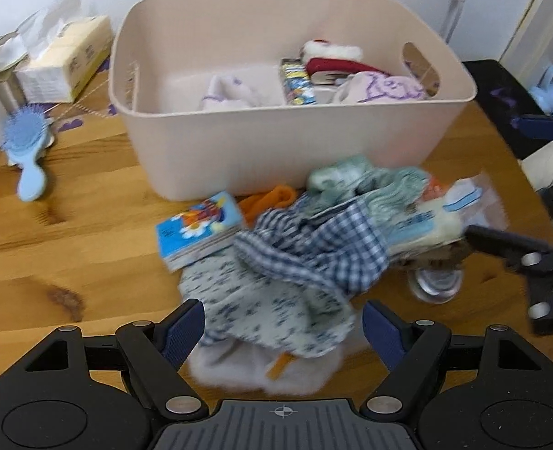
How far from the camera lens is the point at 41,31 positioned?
0.888ft

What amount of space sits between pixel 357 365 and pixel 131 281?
186mm

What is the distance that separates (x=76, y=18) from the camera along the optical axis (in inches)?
12.58

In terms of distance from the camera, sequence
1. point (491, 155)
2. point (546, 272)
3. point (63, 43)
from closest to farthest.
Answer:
1. point (546, 272)
2. point (63, 43)
3. point (491, 155)

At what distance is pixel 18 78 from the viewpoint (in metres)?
0.294

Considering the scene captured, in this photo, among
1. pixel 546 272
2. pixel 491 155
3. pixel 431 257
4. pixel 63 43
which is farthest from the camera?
pixel 491 155

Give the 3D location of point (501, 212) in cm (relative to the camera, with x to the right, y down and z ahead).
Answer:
(14.7, -0.9, 18.9)

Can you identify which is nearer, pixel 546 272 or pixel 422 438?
pixel 422 438

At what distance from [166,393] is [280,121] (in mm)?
166

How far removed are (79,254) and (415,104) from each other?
28.6 cm

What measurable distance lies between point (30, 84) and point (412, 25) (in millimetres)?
444

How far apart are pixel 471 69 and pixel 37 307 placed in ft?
2.603

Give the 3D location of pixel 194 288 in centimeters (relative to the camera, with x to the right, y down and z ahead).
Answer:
(-5.2, 4.0, 20.8)

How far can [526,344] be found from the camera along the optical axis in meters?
0.073

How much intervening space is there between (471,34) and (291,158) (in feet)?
2.037

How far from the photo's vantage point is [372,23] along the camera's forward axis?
0.333 metres

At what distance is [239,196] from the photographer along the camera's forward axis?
0.280m

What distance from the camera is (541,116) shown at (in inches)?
7.06

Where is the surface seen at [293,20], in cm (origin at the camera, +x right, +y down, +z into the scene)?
(1.7, -22.5, 32.7)

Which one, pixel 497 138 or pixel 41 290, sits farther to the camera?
pixel 497 138

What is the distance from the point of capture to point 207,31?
1.029ft

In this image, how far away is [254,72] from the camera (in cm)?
36.8

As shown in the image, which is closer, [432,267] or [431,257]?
[431,257]
